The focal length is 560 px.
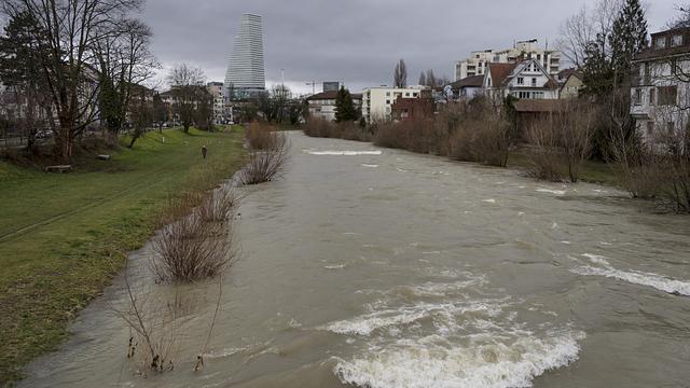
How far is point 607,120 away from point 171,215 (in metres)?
30.6

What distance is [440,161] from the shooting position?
4250cm

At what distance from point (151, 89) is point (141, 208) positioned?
36.9 m

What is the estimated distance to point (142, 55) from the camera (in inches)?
1549

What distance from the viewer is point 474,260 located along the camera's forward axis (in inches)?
504

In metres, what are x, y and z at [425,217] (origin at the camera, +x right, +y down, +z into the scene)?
(2.61, 0.75, 18.30)

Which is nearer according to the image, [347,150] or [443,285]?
[443,285]

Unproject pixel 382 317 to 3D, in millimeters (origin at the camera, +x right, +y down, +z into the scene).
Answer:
(600, 1990, 9062)

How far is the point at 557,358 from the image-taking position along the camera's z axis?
301 inches

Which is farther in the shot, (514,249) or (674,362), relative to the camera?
(514,249)

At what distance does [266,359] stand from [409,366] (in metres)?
1.92

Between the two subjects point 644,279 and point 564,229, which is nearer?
point 644,279

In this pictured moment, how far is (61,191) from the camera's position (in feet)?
71.1

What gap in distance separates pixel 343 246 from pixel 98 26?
78.1 ft

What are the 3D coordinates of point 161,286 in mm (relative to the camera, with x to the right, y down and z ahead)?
(-3480, 1745, 10641)

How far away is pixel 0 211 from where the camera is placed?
16.6m

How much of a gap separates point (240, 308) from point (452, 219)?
997 cm

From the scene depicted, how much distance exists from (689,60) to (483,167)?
13.2 metres

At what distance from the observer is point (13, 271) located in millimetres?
10539

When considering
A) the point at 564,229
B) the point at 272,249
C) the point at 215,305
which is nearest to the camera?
the point at 215,305

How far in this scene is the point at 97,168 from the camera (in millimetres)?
31250

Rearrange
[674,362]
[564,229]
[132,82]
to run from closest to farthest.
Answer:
1. [674,362]
2. [564,229]
3. [132,82]

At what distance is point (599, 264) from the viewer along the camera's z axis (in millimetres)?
12516
